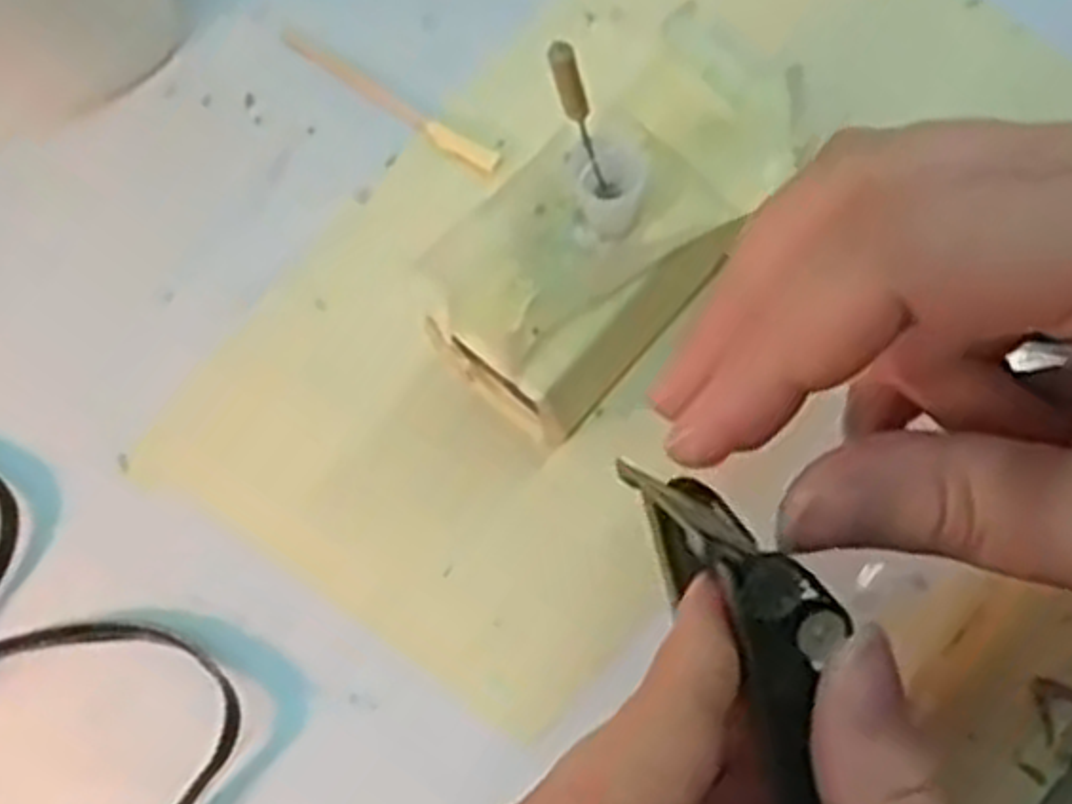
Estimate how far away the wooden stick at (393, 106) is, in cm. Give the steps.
Opposite edges: (286, 41), (499, 171)
Real span ≈ 5.5 cm
Apparent span = √((499 − 286)² + (171 − 41)²) = 250 px
Focal length ≈ 1360 px
Depth = focal length × real span ÷ apparent span = 1360 × 5.5 ÷ 250 = 29.9 cm
